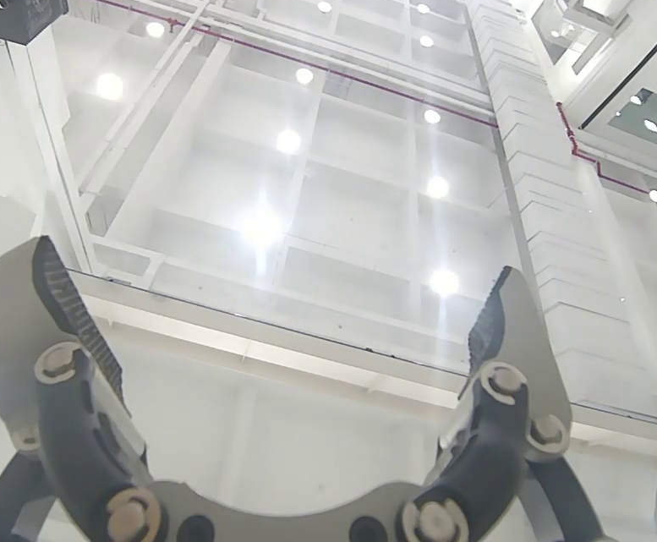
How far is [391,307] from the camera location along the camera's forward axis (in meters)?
3.306

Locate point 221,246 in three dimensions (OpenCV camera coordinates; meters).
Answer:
(-0.838, -0.191, 3.106)

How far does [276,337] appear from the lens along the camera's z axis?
8.589 ft

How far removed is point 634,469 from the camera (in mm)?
3100

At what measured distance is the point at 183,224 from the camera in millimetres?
3175

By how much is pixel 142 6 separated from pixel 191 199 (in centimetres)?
250.0

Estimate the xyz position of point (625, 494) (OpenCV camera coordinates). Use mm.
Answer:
(2140, 1610, 3027)

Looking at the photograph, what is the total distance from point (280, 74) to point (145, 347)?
10.258 ft

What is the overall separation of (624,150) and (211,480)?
5.995 m

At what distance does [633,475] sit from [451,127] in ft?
12.250

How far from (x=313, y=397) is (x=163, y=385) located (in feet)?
3.422

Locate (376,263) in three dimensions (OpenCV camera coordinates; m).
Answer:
(0.398, -0.066, 3.422)

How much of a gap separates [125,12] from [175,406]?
4.052 meters

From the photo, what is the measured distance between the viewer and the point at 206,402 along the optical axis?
8.958ft

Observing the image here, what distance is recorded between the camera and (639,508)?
300.1 cm

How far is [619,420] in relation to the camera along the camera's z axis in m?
2.806

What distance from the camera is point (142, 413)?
2577 mm

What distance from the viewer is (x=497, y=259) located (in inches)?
155.81
